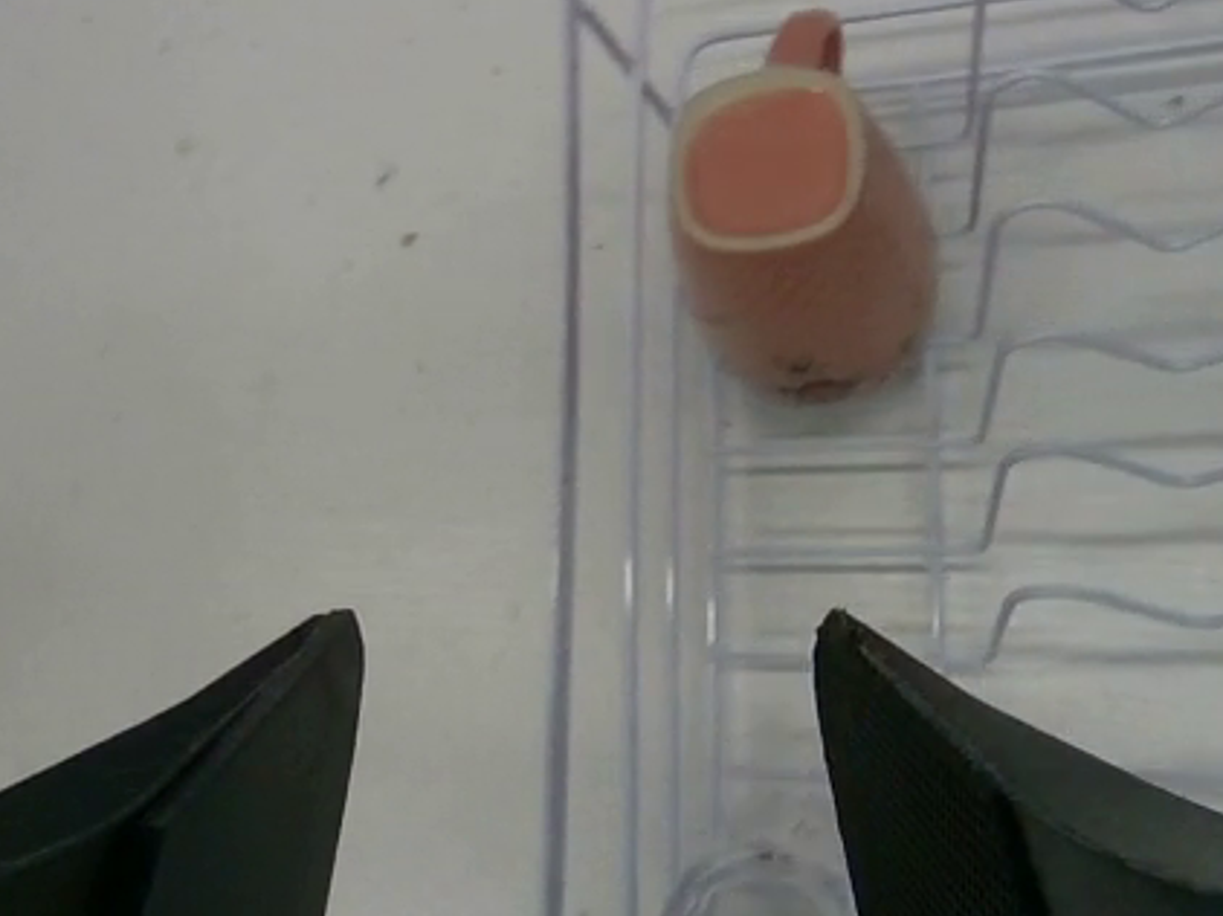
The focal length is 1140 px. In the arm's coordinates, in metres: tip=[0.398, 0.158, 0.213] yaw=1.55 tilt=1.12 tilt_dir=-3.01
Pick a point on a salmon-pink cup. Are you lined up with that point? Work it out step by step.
Salmon-pink cup: pixel (801, 233)
Where the gripper would land if lowered straight down: (795, 681)
Error right in the picture ≈ 0.020 m
Error up in the picture ≈ 0.087 m
Picture right, in the arm's axes = (cos(yaw), sin(yaw)) = (cos(1.55), sin(1.55)) = (0.021, 1.000)
Picture up, in the arm's axes = (-sin(yaw), cos(yaw)) = (-1.000, 0.021)
Move = error right × picture right + error up × picture up = 0.020 × (0.021, 1.000) + 0.087 × (-1.000, 0.021) = (-0.087, 0.022) m
Goal = tip + move = (0.398, 0.158) + (-0.087, 0.022) = (0.311, 0.180) m
Distance to move = √((-0.087)² + 0.022²) = 0.090 m
Lined up (within 0.02 m)? 0.090 ≥ 0.02, so no
